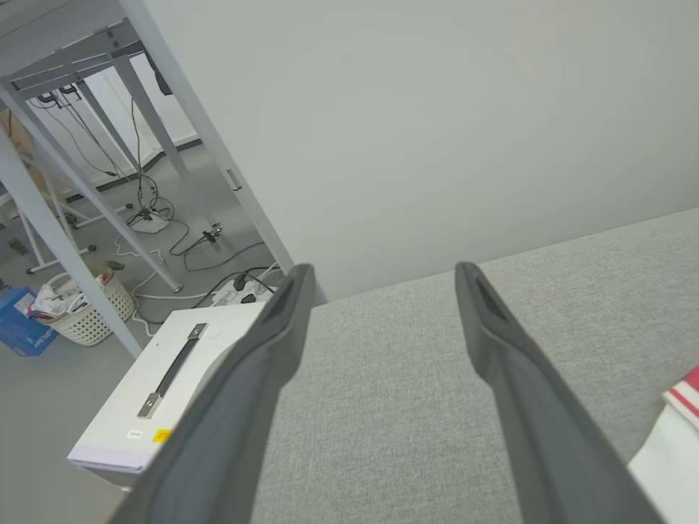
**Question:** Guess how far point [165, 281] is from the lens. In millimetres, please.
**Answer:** 1324 mm

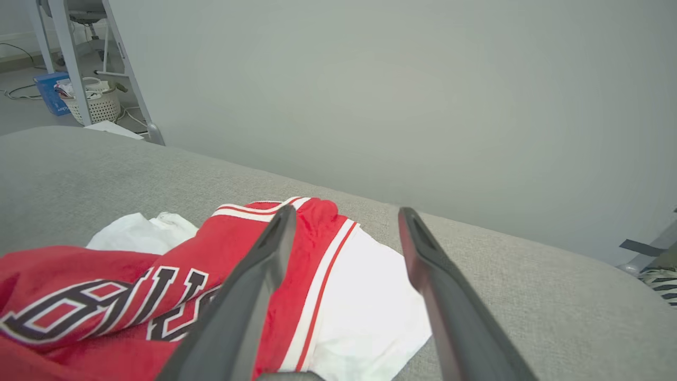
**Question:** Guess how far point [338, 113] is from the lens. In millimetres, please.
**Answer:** 496 mm

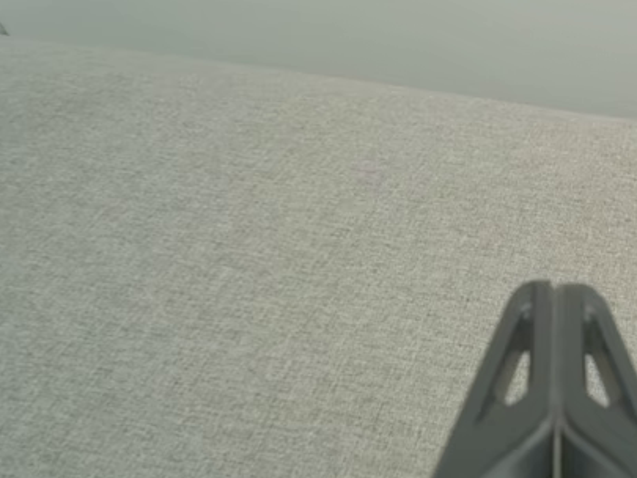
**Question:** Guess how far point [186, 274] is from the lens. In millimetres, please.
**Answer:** 330 mm

